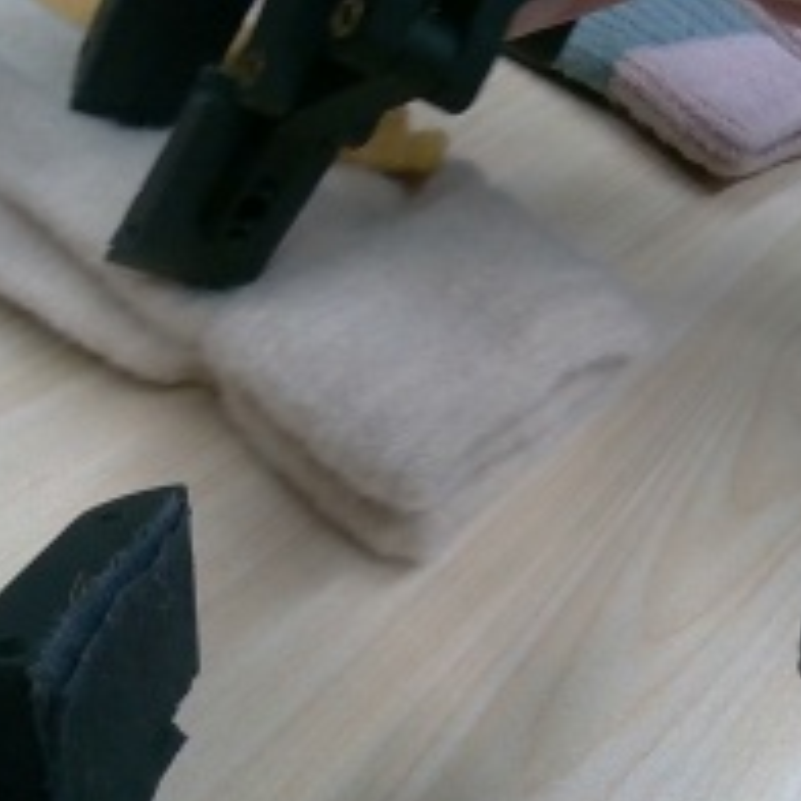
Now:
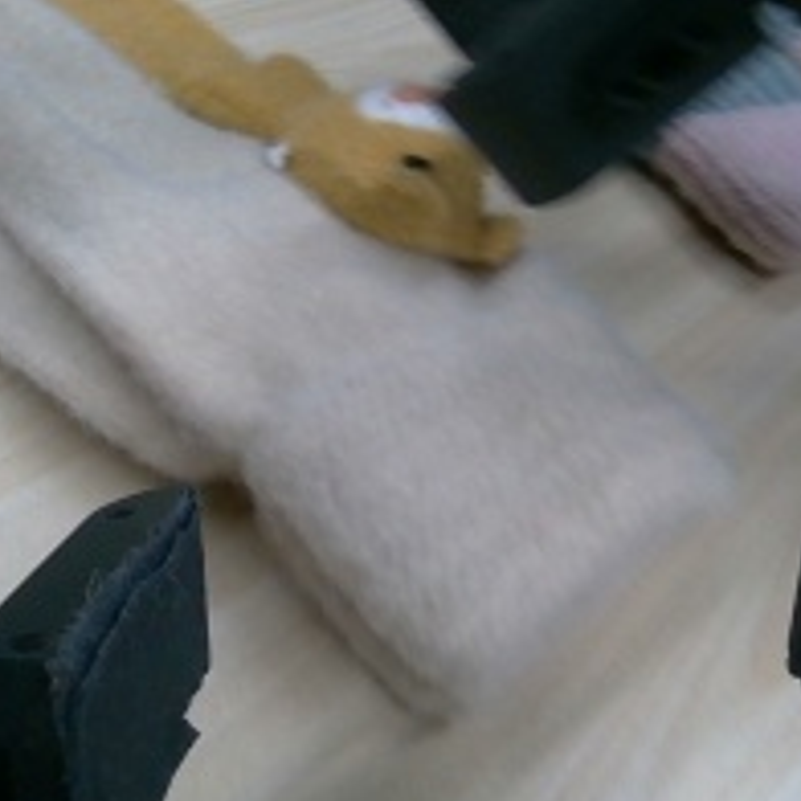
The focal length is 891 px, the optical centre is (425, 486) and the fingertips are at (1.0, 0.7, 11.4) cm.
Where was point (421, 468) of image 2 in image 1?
[356, 327]
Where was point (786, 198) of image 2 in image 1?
[730, 109]
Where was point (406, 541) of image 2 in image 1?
[346, 383]
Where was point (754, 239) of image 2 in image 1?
[704, 149]
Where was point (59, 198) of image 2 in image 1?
[27, 140]
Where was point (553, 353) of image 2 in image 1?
[476, 233]
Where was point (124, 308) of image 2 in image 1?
[92, 227]
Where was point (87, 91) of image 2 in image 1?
[47, 50]
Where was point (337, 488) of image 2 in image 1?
[282, 347]
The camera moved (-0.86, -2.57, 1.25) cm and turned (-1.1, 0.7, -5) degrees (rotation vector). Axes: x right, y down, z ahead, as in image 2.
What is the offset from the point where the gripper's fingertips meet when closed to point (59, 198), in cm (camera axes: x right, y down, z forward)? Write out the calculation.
Match in image 1: (27, 140)
Lens distortion: small
Corrected for the turn = (27, 140) rotated by (1.1, -0.7, 5) degrees = (44, 84)
Disparity in y = 84 - 198 = -114 px
Pixels from centre = 84 - 486 = -402 px
Depth = (focal length * move down - pixels from centre * move ahead) / disparity = (891 * (-2.57) - (-402) * 1.25) / (-114) = (-2289.87 - (-502.5)) / (-114) = -1787.37 / (-114) = 15.7 cm
Right of the camera = (x - centre x) * depth / focal length = (59 - 425) * 15.7 / 891 = -6.4 cm
Down from the camera = (y - centre y) * depth / focal length = (198 - 486) * 15.7 / 891 = -5.1 cm
From the fingertips = (right, down, depth) - fingertips = (-6.4, -5.1, 15.7) - (1.0, 0.7, 11.4) = (-7.4, -5.8, 4.3) cm
Is that point where the fingertips would close? no
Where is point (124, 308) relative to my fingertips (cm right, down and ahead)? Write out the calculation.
Match in image 1: (92, 227)
Lens distortion: small
Corrected for the turn = (92, 227) rotated by (1.1, -0.7, 5) degrees = (102, 178)
Disparity in y = 178 - 308 = -130 px
Pixels from centre = 178 - 486 = -308 px
Depth = (focal length * move down - pixels from centre * move ahead) / disparity = (891 * (-2.57) - (-308) * 1.25) / (-130) = (-2289.87 - (-385)) / (-130) = -1904.87 / (-130) = 14.7 cm
Right of the camera = (x - centre x) * depth / focal length = (124 - 425) * 14.7 / 891 = -5.0 cm
Down from the camera = (y - centre y) * depth / focal length = (308 - 486) * 14.7 / 891 = -2.9 cm
From the fingertips = (right, down, depth) - fingertips = (-5.0, -2.9, 14.7) - (1.0, 0.7, 11.4) = (-6.0, -3.6, 3.3) cm
Is that point where the fingertips would close? no
